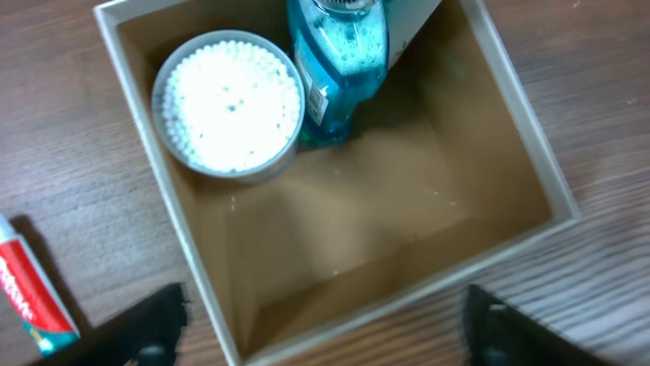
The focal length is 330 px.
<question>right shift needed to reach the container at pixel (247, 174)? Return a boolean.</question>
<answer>False</answer>
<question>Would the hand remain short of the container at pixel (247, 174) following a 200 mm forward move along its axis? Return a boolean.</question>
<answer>False</answer>
